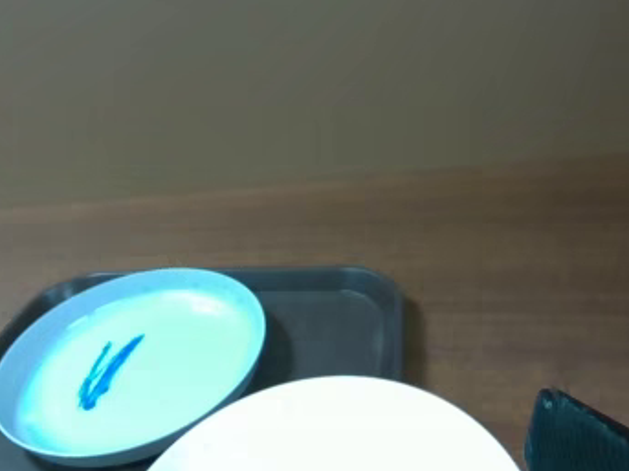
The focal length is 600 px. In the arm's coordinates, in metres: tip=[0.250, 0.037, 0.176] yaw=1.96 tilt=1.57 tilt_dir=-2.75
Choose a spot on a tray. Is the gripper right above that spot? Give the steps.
Tray: at (331, 305)
Spot straight below the gripper: below the picture
Error right in the picture ≈ 0.028 m
Error up in the picture ≈ 0.286 m
Picture right, in the arm's axes = (cos(yaw), sin(yaw)) = (cos(1.96), sin(1.96)) = (-0.379, 0.925)
Picture up, in the arm's axes = (-sin(yaw), cos(yaw)) = (-0.925, -0.379)
Move = error right × picture right + error up × picture up = 0.028 × (-0.379, 0.925) + 0.286 × (-0.925, -0.379) = (-0.275, -0.082) m
Target = tip + move = (0.250, 0.037) + (-0.275, -0.082) = (-0.025, -0.045) m
Distance to move = √((-0.275)² + (-0.082)²) = 0.287 m
Lined up (within 0.02 m)? 0.287 ≥ 0.02, so no
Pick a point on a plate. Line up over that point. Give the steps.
Plate: at (134, 358)
Spot straight below the gripper: below the picture
Error right in the picture ≈ -0.111 m
Error up in the picture ≈ 0.255 m
Picture right, in the arm's axes = (cos(yaw), sin(yaw)) = (cos(1.96), sin(1.96)) = (-0.379, 0.925)
Picture up, in the arm's axes = (-sin(yaw), cos(yaw)) = (-0.925, -0.379)
Move = error right × picture right + error up × picture up = -0.111 × (-0.379, 0.925) + 0.255 × (-0.925, -0.379) = (-0.194, -0.199) m
Target = tip + move = (0.250, 0.037) + (-0.194, -0.199) = (0.056, -0.162) m
Distance to move = √((-0.194)² + (-0.199)²) = 0.278 m
Lined up already (within 0.02 m)? 0.278 ≥ 0.02, so no
